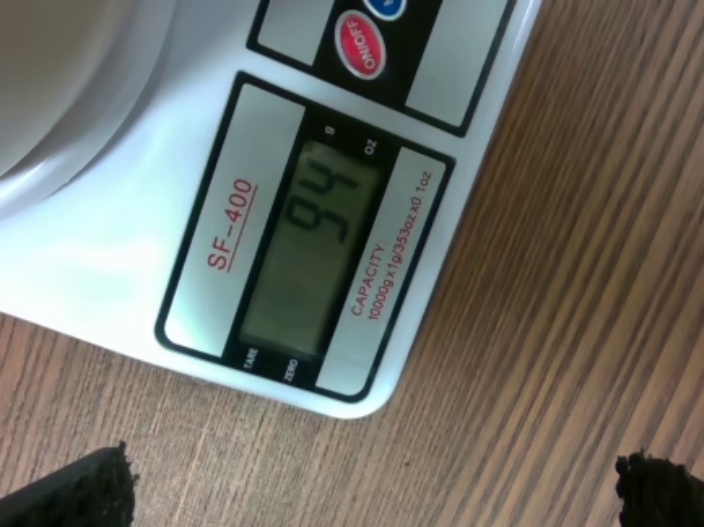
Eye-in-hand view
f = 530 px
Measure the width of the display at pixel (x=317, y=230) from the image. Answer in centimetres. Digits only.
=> 2.1
